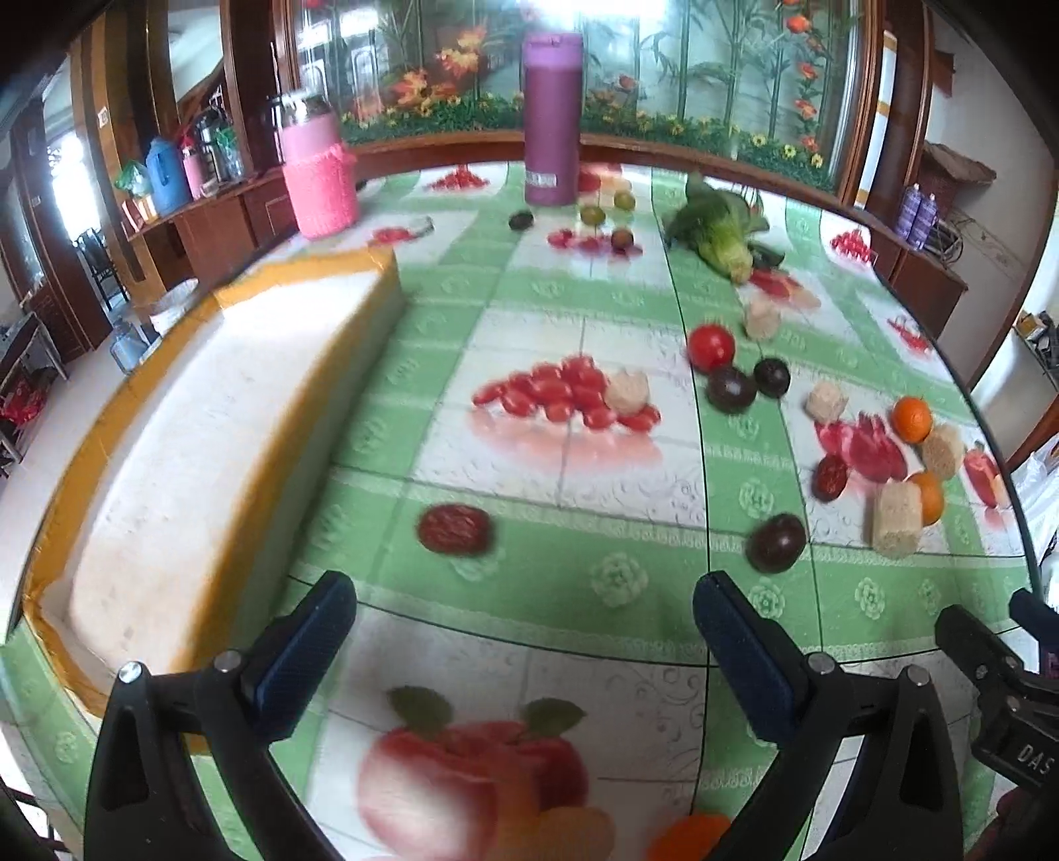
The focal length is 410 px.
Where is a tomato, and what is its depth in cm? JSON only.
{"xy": [710, 346], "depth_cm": 20.3}
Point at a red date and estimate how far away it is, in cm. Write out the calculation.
Pixel: (455, 528)
Opposite edges: (456, 503), (456, 556)
Size in pixels = 556 − 503 = 53 px
Actual size ≈ 2.0 cm
Distance from the camera = focal length × actual size ÷ size in pixels = 410 × 2.0 ÷ 53 = 15.5 cm
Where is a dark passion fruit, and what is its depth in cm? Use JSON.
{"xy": [776, 544], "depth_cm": 13.8}
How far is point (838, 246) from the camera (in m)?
0.383
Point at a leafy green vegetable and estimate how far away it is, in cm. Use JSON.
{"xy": [719, 229], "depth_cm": 29.1}
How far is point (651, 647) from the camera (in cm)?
13.4
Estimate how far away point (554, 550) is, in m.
0.159
